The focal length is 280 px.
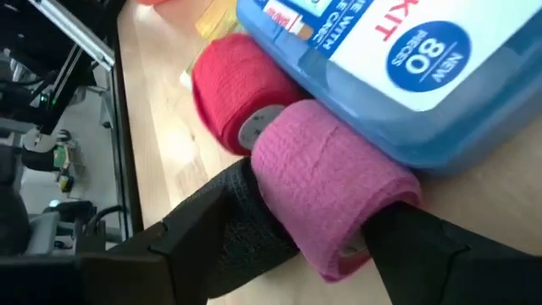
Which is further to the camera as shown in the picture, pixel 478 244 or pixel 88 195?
pixel 88 195

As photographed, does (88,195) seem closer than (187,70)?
No

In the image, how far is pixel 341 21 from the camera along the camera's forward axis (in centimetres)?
10.0

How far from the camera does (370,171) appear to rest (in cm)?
8.4

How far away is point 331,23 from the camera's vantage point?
0.340 feet

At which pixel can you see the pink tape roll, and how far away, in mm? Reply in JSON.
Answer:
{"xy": [326, 191], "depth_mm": 86}

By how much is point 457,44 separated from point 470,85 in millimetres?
12

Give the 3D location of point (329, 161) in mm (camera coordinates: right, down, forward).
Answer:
(19, 3, 89)

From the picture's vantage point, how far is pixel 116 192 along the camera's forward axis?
0.931ft

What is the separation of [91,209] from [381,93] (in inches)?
116.27

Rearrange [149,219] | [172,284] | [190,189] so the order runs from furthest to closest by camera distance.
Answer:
1. [149,219]
2. [190,189]
3. [172,284]

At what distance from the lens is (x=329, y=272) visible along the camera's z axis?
9.1 centimetres

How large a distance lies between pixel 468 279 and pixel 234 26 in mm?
190

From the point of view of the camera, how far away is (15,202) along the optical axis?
59.9cm

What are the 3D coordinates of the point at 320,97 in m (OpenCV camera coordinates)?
(0.019, -0.021, 0.105)

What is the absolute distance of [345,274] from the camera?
0.099 meters

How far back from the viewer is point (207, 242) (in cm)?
8.1

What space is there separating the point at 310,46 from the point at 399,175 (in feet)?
0.197
